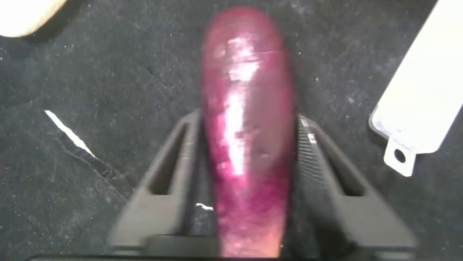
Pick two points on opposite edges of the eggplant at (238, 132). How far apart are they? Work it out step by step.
Physical span ≈ 4.0 cm
Edges: (205, 133), (293, 131)
Span in the image = √((293 − 205)² + (133 − 131)²) = 88 px
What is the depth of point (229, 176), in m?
0.098
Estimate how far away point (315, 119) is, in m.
0.137
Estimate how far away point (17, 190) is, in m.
0.125
